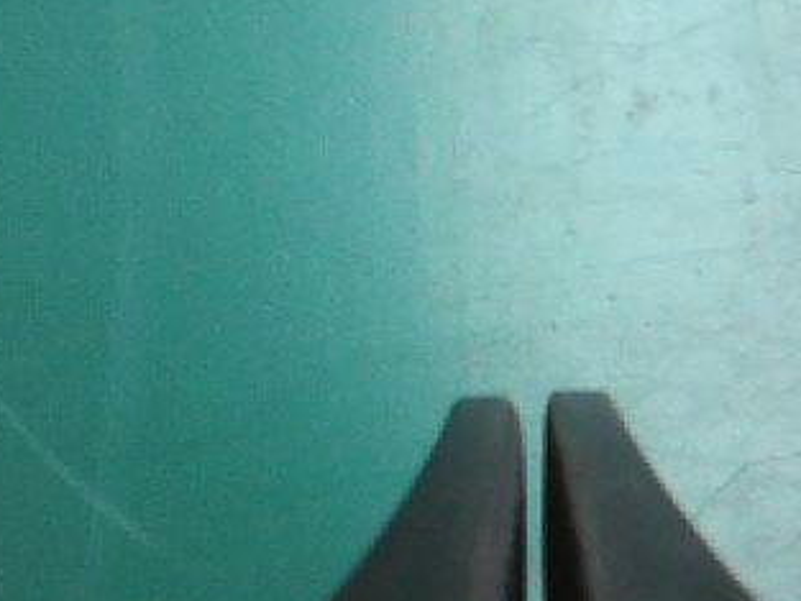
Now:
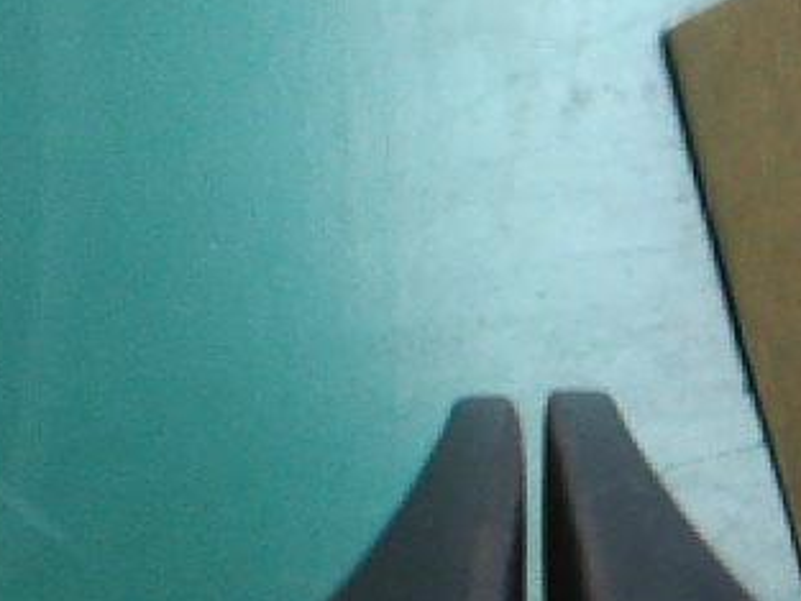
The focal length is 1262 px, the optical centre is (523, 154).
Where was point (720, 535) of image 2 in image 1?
[797, 538]
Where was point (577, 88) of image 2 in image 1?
[640, 92]
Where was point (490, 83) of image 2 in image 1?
[554, 89]
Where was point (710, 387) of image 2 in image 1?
[782, 388]
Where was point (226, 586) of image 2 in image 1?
[305, 589]
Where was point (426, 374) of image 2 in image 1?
[499, 377]
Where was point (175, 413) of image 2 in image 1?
[252, 417]
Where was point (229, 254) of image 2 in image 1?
[302, 261]
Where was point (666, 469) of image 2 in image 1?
[740, 471]
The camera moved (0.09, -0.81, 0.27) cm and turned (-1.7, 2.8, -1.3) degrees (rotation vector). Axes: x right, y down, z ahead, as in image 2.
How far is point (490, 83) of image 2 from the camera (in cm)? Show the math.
Match in image 1: (554, 89)
Lens distortion: small
With the camera's turn undone = (554, 89) rotated by (1.7, -2.8, 1.3) degrees = (494, 51)
Disparity in y = 51 - 83 = -32 px
Pixels from centre = 51 - 154 = -103 px
Depth = (focal length * move down - pixels from centre * move ahead) / disparity = (1262 * (-0.81) - (-103) * 0.27) / (-32) = (-1022.22 - (-27.81)) / (-32) = -994.41 / (-32) = 31.1 cm
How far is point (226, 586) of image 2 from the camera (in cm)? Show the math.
Match in image 1: (305, 589)
Lens distortion: small
With the camera's turn undone = (305, 589) rotated by (1.7, -2.8, 1.3) degrees = (234, 546)
Disparity in y = 546 - 586 = -40 px
Pixels from centre = 546 - 154 = 392 px
Depth = (focal length * move down - pixels from centre * move ahead) / disparity = (1262 * (-0.81) - 392 * 0.27) / (-40) = (-1022.22 - 105.84) / (-40) = -1128.06 / (-40) = 28.2 cm
